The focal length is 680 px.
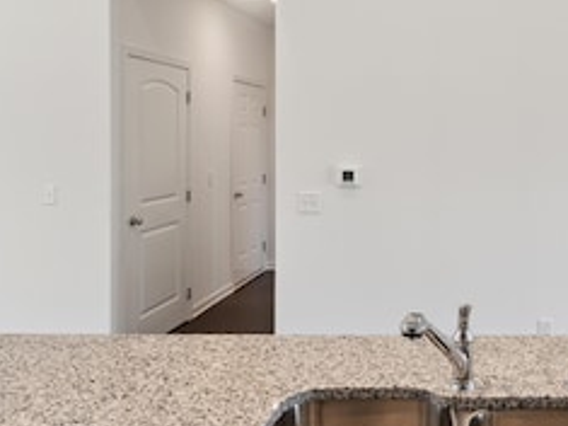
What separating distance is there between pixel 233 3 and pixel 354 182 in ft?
9.90

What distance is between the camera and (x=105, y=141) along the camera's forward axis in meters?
4.19

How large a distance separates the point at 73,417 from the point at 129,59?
3338 millimetres

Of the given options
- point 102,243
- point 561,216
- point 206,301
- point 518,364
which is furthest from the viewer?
point 206,301

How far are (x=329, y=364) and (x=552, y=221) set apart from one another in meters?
2.16

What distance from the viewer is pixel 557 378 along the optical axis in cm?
137

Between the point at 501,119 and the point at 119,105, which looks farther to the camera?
the point at 119,105

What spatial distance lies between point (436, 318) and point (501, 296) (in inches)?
13.9

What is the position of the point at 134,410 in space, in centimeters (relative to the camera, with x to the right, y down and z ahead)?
(-25, 35, 136)

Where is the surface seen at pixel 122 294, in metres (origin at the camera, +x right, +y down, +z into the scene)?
(-0.88, 0.45, 4.34)

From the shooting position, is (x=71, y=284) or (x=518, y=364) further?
(x=71, y=284)

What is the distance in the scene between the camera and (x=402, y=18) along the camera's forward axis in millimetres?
3388

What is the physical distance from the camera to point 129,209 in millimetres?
4435

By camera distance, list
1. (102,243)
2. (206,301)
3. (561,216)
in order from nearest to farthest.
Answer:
(561,216) < (102,243) < (206,301)

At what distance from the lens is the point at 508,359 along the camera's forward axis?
152 centimetres

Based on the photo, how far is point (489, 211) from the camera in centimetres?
338

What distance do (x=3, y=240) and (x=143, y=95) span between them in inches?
45.2

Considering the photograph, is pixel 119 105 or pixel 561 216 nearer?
pixel 561 216

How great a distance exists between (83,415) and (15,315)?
10.7 ft

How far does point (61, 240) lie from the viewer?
4.30m

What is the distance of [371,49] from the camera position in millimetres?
3443

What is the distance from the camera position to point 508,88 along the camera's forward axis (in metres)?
3.30

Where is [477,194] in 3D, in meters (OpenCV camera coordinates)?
(1.00, -0.09, 3.39)
